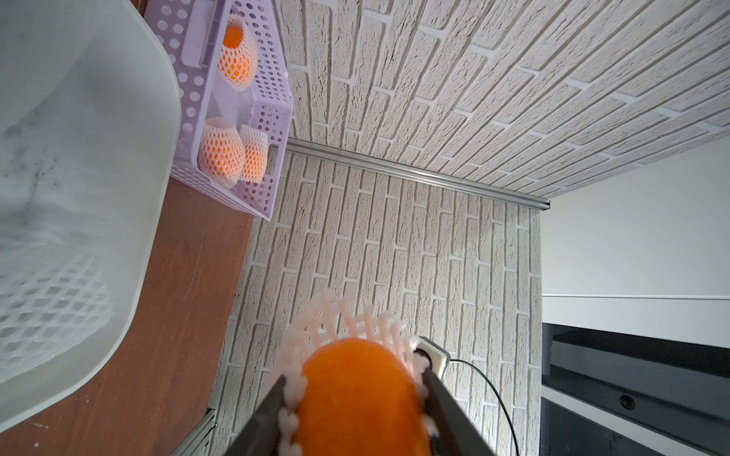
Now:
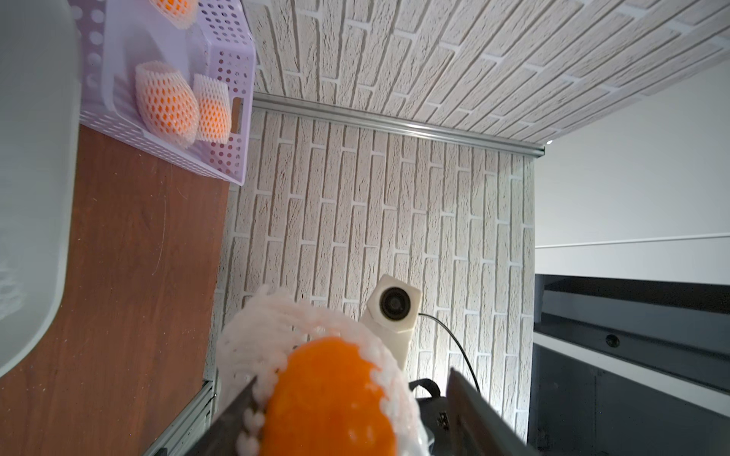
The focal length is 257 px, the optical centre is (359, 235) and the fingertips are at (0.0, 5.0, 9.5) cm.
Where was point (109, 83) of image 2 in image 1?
[197, 145]
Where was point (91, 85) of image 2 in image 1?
[181, 147]
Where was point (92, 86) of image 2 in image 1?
[182, 147]
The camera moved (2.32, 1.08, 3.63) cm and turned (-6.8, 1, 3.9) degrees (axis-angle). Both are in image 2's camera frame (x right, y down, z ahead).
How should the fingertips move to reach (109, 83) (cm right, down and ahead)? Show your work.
In image 1: (197, 145)
Lens distortion: small
Without the rotation = (197, 145) rotated by (6.8, -1, -3.9) degrees = (175, 120)
Shift in x = 175 - 109 = 66 px
Pixels from centre = 175 - 359 = -184 px
Depth = (focal length * move right - pixels from centre * move ahead) / shift = (257 * 2.32 - (-184) * 3.63) / 66 = (596.24 - (-667.92)) / 66 = 1264.16 / 66 = 19.2 cm
Right of the camera ≈ -18.7 cm
Down from the camera ≈ -10.8 cm
Offset = (right, down, depth) - fingertips = (-18.7, -10.8, 19.2) - (0.0, 5.0, 9.5) = (-18.7, -15.8, 9.7) cm
If I closed now, would that point be between the fingertips? no
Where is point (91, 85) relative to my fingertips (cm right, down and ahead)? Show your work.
In image 1: (181, 147)
Lens distortion: small
Without the rotation = (181, 147) rotated by (6.8, -1, -3.9) degrees = (159, 123)
Shift in x = 159 - 91 = 68 px
Pixels from centre = 159 - 359 = -200 px
Depth = (focal length * move right - pixels from centre * move ahead) / shift = (257 * 2.32 - (-200) * 3.63) / 68 = (596.24 - (-726)) / 68 = 1322.24 / 68 = 19.4 cm
Right of the camera ≈ -20.3 cm
Down from the camera ≈ -10.7 cm
Offset = (right, down, depth) - fingertips = (-20.3, -10.7, 19.4) - (0.0, 5.0, 9.5) = (-20.3, -15.7, 9.9) cm
If I closed now, would that point be between the fingertips? no
